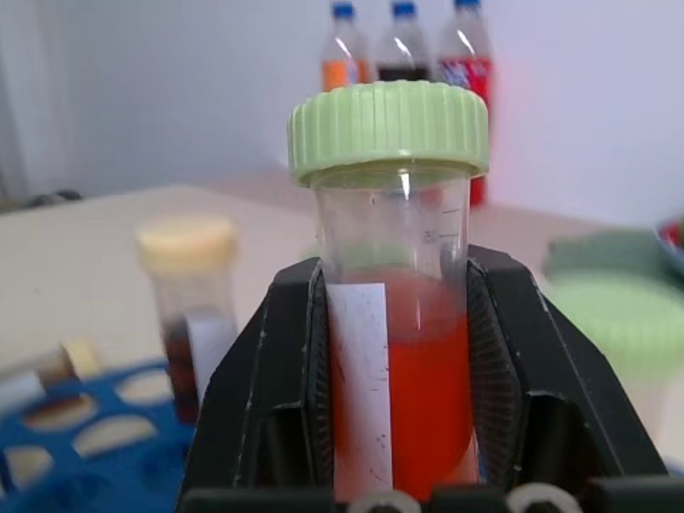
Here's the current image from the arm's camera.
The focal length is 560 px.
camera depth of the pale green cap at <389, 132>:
7 centimetres
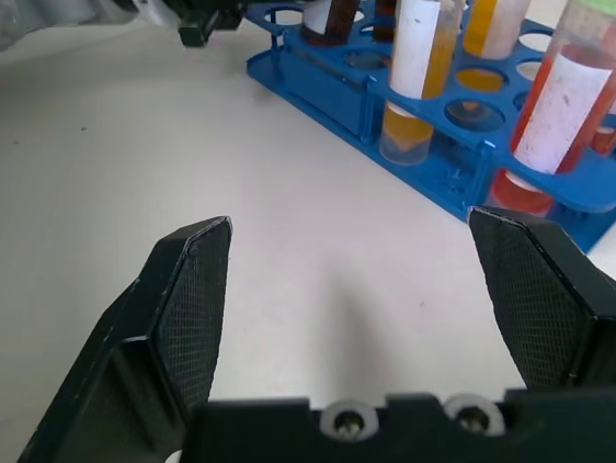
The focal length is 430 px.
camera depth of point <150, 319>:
6 centimetres
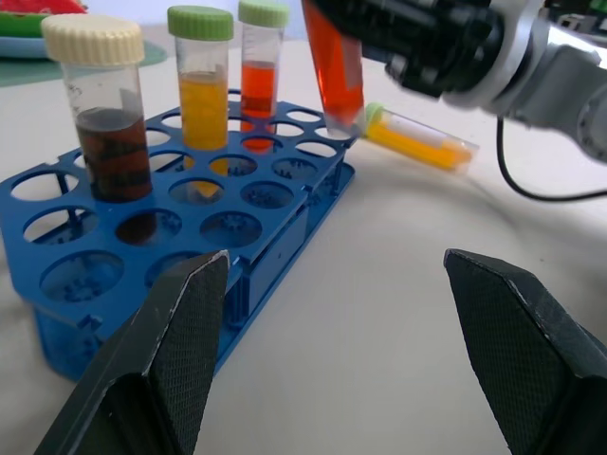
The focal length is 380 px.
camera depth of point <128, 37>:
14 centimetres
